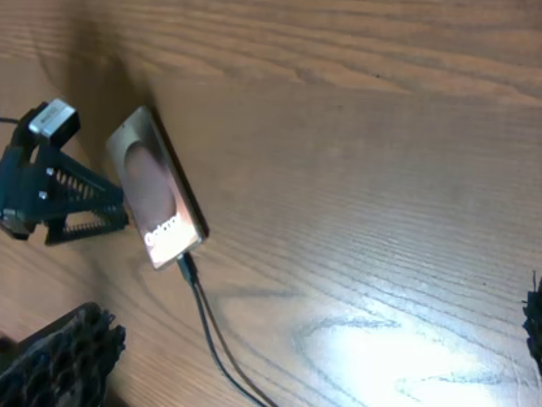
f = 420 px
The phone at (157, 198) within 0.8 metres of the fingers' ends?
Yes
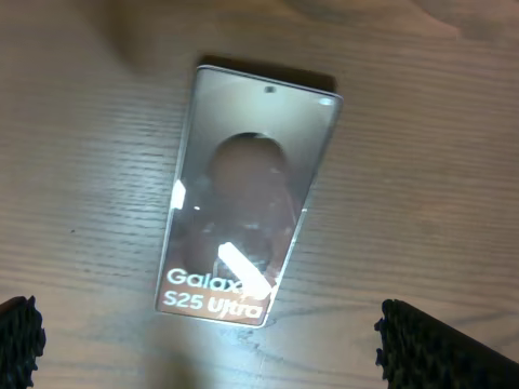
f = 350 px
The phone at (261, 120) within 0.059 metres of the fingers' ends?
No
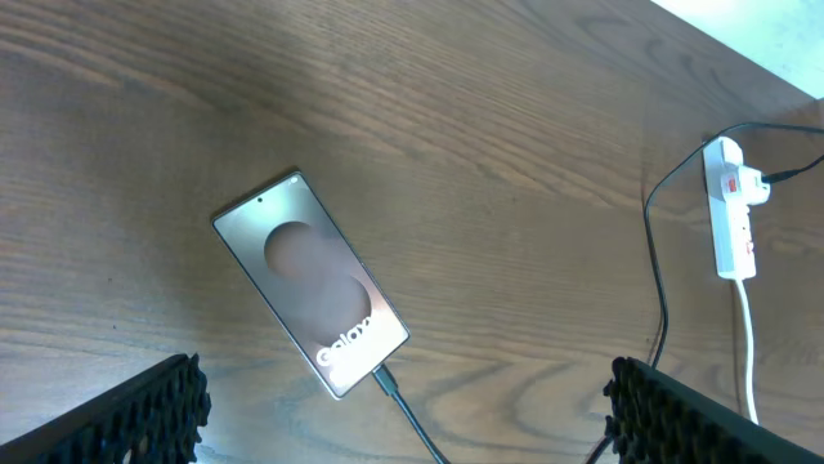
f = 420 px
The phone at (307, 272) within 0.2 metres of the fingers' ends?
No
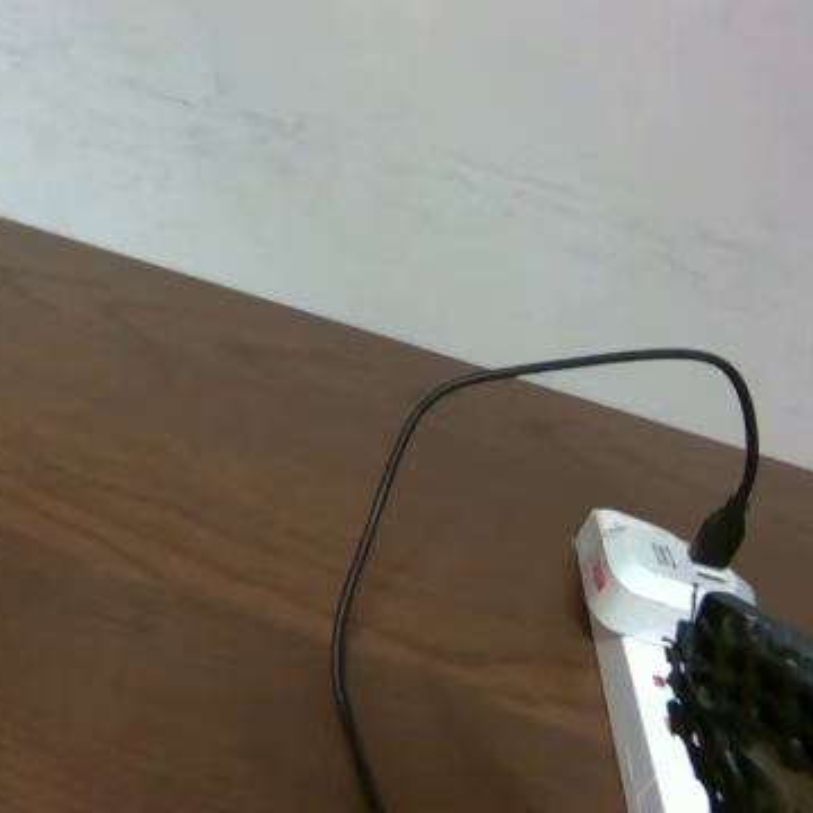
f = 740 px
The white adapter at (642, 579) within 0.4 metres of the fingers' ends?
Yes
